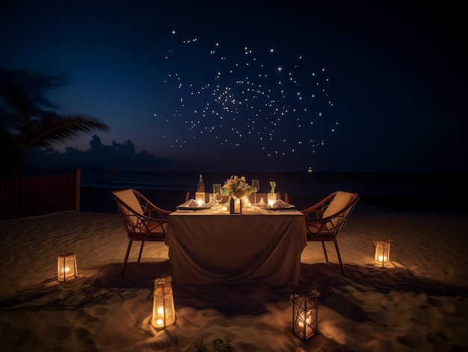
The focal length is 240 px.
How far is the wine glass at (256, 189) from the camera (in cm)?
337.3
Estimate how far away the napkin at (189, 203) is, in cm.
320.1
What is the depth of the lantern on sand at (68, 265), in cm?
301.4
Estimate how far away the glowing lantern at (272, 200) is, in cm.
338.9
